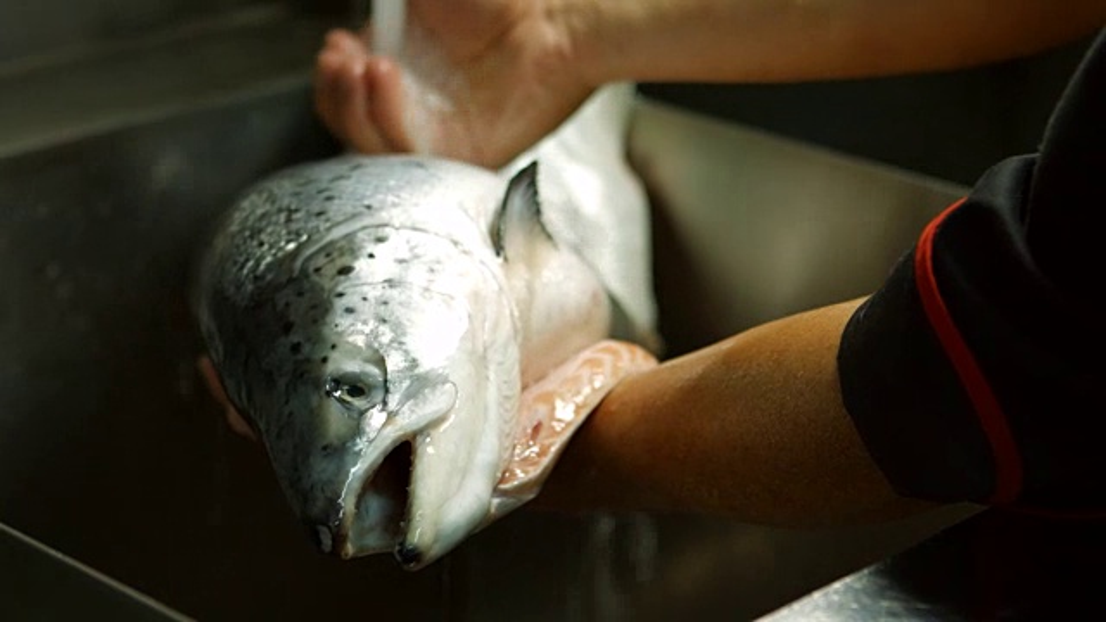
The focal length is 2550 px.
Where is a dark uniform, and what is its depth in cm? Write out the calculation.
Location: (997, 332)
Opposite edges: (946, 498), (1105, 31)
Apparent size = sqrt((1105 - 946)^2 + (498 - 31)^2) = 493 px
Real size: about 25.0 cm
Distance from the camera = focal length * real size / apparent size = 2550 * 25.0 / 493 = 129.3 cm
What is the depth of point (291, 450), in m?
1.426
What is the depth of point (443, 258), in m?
1.555
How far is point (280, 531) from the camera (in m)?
1.769
